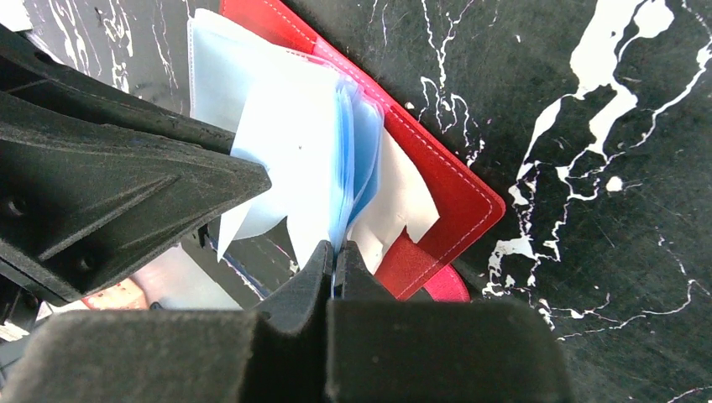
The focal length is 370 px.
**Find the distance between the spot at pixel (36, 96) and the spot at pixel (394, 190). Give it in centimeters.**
12.7 centimeters.

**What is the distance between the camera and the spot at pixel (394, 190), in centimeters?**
15.1 centimeters.

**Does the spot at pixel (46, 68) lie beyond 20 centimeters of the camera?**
No.

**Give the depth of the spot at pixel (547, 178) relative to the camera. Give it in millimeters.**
117 millimeters.

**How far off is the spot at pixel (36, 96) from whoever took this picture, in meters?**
0.117 meters.

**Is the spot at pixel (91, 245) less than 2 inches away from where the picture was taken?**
No.

